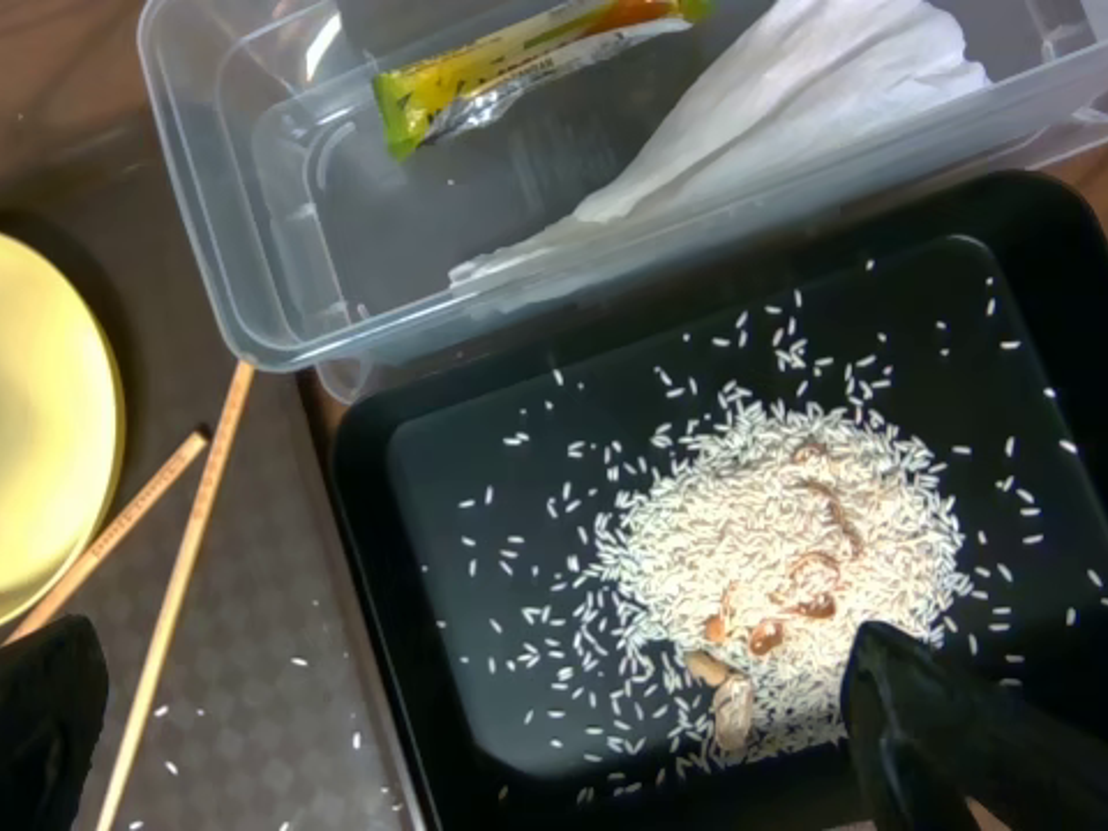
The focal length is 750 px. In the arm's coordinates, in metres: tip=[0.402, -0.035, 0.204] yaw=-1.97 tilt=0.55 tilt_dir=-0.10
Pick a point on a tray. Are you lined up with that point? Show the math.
Tray: at (899, 280)
Spot straight below the gripper: (559, 548)
Offset right in the image ≈ 0.130 m
Offset up in the image ≈ 0.103 m
Image right, in the arm's axes = (cos(yaw), sin(yaw)) = (cos(-1.97), sin(-1.97)) = (-0.389, -0.921)
Image up, in the arm's axes = (-sin(yaw), cos(yaw)) = (0.921, -0.389)
Move = offset right × image right + offset up × image up = 0.130 × (-0.389, -0.921) + 0.103 × (0.921, -0.389) = (0.044, -0.160) m
Target = tip + move = (0.402, -0.035) + (0.044, -0.160) = (0.446, -0.195) m
Length of the move = √(0.044² + (-0.160)²) = 0.166 m
Lined up (within 0.02 m)? 0.166 ≥ 0.02, so no
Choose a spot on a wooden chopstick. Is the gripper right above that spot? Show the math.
Wooden chopstick: at (236, 395)
Spot straight below the gripper: (559, 548)
Offset right in the image ≈ -0.140 m
Offset up in the image ≈ 0.064 m
Image right, in the arm's axes = (cos(yaw), sin(yaw)) = (cos(-1.97), sin(-1.97)) = (-0.389, -0.921)
Image up, in the arm's axes = (-sin(yaw), cos(yaw)) = (0.921, -0.389)
Move = offset right × image right + offset up × image up = -0.140 × (-0.389, -0.921) + 0.064 × (0.921, -0.389) = (0.113, 0.104) m
Target = tip + move = (0.402, -0.035) + (0.113, 0.104) = (0.515, 0.069) m
Length of the move = √(0.113² + 0.104²) = 0.154 m
Lined up (within 0.02 m)? 0.154 ≥ 0.02, so no
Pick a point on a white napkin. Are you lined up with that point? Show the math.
White napkin: at (843, 65)
Spot straight below the gripper: (559, 548)
Offset right in the image ≈ 0.108 m
Offset up in the image ≈ 0.180 m
Image right, in the arm's axes = (cos(yaw), sin(yaw)) = (cos(-1.97), sin(-1.97)) = (-0.389, -0.921)
Image up, in the arm's axes = (-sin(yaw), cos(yaw)) = (0.921, -0.389)
Move = offset right × image right + offset up × image up = 0.108 × (-0.389, -0.921) + 0.180 × (0.921, -0.389) = (0.124, -0.169) m
Target = tip + move = (0.402, -0.035) + (0.124, -0.169) = (0.526, -0.204) m
Length of the move = √(0.124² + (-0.169)²) = 0.210 m
Lined up (within 0.02 m)? 0.210 ≥ 0.02, so no
